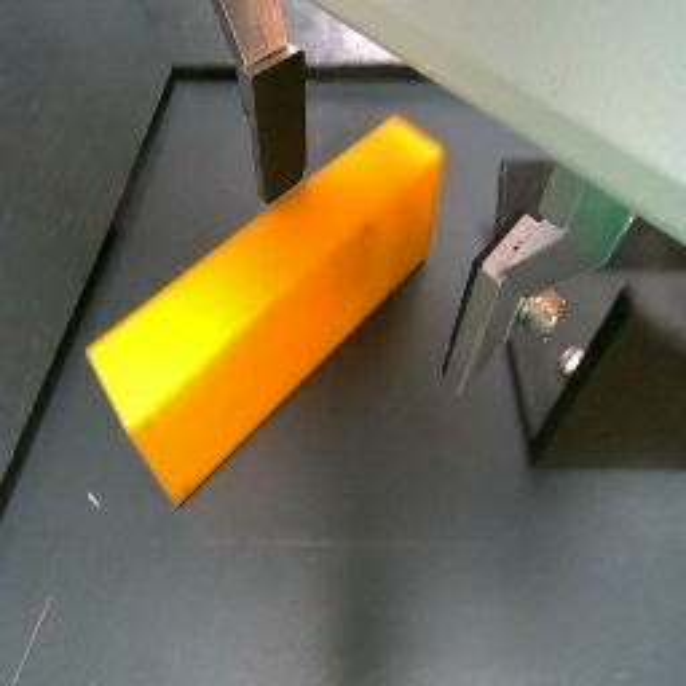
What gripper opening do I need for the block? Somewhere near 5.9 cm.
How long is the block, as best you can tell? Around 15.1 cm, longest side.
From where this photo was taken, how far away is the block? 13.2 cm.
